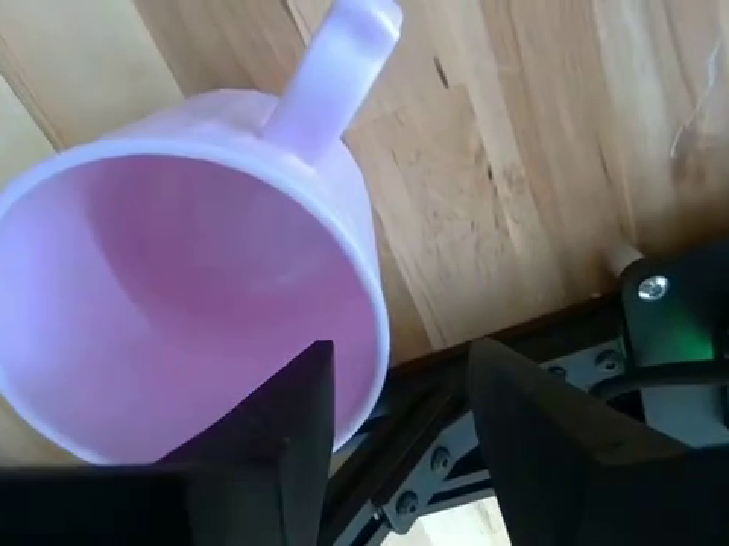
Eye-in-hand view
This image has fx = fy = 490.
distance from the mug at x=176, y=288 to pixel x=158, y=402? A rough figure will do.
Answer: 0.05 m.
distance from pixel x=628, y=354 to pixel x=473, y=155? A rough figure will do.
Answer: 0.10 m.
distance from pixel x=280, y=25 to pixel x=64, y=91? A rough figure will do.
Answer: 0.08 m.
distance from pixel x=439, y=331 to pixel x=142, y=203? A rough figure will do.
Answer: 0.13 m.
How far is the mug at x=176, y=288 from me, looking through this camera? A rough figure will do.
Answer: 0.17 m.
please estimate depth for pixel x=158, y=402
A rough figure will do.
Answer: 0.14 m.
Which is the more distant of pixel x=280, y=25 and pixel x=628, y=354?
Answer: Pixel x=628, y=354.
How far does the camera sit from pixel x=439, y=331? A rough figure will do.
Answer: 0.21 m.
